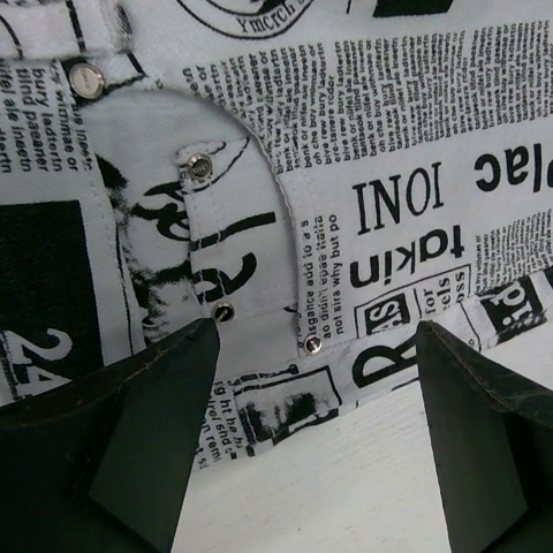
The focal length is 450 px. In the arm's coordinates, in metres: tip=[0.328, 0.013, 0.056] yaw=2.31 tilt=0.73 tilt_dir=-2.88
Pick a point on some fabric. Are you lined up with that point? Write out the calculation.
Fabric: pixel (467, 166)
Spot straight below the gripper: (291, 308)
Error right in the picture ≈ 0.077 m
Error up in the picture ≈ 0.053 m
Picture right, in the arm's axes = (cos(yaw), sin(yaw)) = (cos(2.31), sin(2.31)) = (-0.674, 0.739)
Picture up, in the arm's axes = (-sin(yaw), cos(yaw)) = (-0.739, -0.674)
Move = error right * picture right + error up * picture up = 0.077 * (-0.674, 0.739) + 0.053 * (-0.739, -0.674) = (-0.091, 0.021) m
New position = tip + move = (0.328, 0.013) + (-0.091, 0.021) = (0.237, 0.034) m
Distance to move = sqrt((-0.091)^2 + 0.021^2) = 0.093 m
Lined up (within 0.02 m)? 0.093 >= 0.02, so no
